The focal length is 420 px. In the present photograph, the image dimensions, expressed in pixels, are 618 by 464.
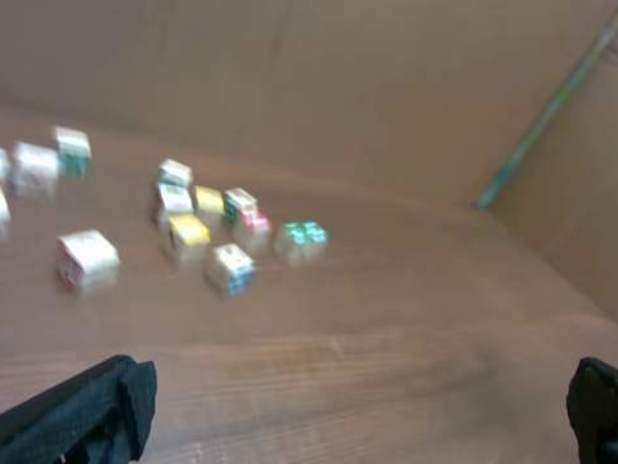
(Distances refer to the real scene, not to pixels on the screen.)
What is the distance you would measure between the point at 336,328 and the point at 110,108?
0.419 metres

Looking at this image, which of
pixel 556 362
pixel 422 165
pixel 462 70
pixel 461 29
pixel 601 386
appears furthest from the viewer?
pixel 422 165

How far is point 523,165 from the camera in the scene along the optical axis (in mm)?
1021

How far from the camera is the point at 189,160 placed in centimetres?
60.5

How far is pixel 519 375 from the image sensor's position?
1.678 ft

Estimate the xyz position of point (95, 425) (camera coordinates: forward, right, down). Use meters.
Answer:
(0.082, -0.040, 0.036)

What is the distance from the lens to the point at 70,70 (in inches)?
21.03

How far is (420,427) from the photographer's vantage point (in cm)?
37.6

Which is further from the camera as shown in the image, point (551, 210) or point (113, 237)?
point (551, 210)

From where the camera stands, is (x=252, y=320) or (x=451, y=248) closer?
(x=252, y=320)

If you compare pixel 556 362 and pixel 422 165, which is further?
pixel 422 165

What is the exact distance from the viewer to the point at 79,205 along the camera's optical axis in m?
0.431

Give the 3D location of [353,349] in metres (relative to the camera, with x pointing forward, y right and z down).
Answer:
(0.424, 0.046, 0.120)

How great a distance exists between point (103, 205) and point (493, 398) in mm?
471

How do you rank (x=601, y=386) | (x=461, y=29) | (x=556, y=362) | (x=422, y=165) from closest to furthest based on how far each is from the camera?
(x=601, y=386)
(x=556, y=362)
(x=461, y=29)
(x=422, y=165)

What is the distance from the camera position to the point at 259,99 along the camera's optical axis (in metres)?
0.652

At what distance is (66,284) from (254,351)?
6.29 inches

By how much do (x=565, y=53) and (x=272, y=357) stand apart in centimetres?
90.3

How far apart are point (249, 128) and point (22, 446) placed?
643 mm

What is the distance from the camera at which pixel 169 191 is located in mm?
460

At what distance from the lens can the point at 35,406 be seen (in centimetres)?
7.1

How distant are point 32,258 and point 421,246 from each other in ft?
1.793

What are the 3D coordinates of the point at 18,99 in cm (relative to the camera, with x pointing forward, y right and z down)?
(53.4, -35.0, -16.0)
